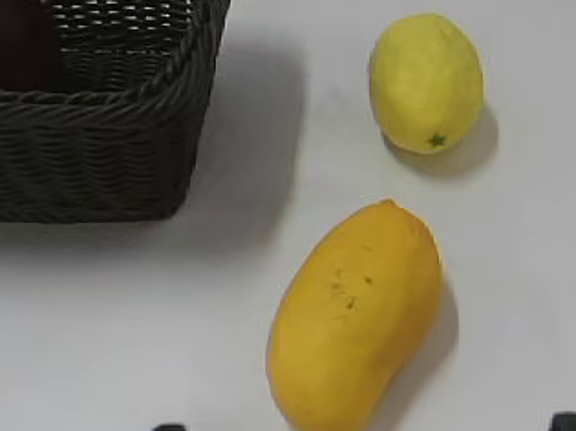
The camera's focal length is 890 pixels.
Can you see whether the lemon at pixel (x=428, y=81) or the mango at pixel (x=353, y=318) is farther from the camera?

Probably the lemon.

